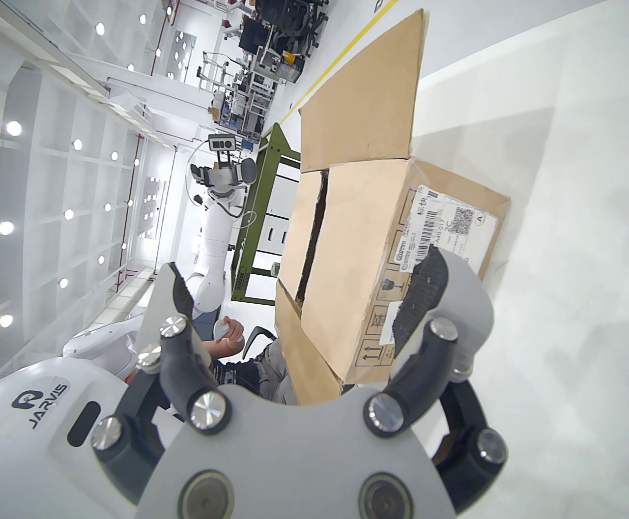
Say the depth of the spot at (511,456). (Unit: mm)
It's roughly 210 mm from the lens.
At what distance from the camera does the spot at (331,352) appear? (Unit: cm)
Its depth is about 26.8 cm.
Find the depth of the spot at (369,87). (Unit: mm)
It's roughly 239 mm from the lens.
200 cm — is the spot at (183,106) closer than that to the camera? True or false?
false
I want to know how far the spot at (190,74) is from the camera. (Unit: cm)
567.9 cm from the camera.
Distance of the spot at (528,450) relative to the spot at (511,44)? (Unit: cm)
About 47.2 cm.
